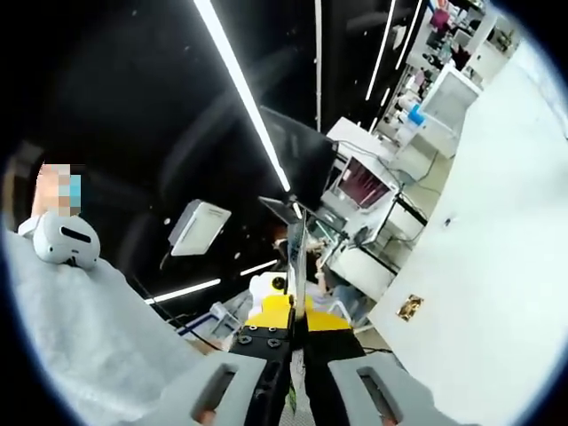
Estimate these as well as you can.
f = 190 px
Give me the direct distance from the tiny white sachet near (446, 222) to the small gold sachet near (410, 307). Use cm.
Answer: 26
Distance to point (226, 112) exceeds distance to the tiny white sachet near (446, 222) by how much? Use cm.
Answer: 159
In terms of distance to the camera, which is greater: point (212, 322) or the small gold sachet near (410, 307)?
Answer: point (212, 322)
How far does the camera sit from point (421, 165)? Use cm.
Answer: 294
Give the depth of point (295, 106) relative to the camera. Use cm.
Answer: 294
